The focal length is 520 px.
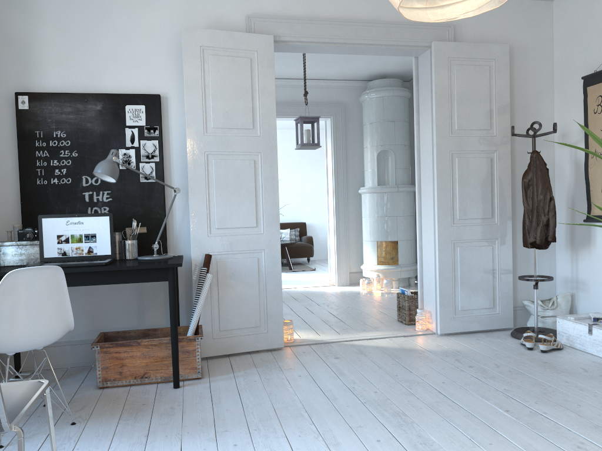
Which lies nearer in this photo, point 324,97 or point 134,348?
point 134,348

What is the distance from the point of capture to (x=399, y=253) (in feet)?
22.1

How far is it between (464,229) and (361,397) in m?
1.90

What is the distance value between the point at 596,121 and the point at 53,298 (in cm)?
389

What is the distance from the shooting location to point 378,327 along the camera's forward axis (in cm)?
458

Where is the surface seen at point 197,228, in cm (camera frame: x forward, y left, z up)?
(368, 73, 4)

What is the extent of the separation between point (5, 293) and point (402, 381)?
2.18 meters

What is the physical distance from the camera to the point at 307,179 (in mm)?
11170

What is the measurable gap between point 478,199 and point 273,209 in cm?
168

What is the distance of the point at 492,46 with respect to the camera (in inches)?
165

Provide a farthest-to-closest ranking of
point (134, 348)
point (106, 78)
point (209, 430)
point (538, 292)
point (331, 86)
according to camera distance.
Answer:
1. point (331, 86)
2. point (538, 292)
3. point (106, 78)
4. point (134, 348)
5. point (209, 430)

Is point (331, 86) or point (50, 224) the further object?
point (331, 86)

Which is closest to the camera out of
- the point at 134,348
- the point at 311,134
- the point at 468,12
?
the point at 468,12

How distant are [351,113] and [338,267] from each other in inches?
84.1

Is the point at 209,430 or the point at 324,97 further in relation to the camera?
the point at 324,97

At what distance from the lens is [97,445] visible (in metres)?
2.38

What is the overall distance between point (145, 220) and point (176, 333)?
98cm

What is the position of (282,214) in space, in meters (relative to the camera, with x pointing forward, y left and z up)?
(11.09, 0.39, 0.45)

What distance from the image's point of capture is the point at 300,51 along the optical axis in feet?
13.6

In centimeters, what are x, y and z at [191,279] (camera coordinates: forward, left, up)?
(370, 77, -32)

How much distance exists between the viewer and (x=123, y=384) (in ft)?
10.5

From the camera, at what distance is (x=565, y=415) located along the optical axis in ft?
8.33

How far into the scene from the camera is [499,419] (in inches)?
99.5
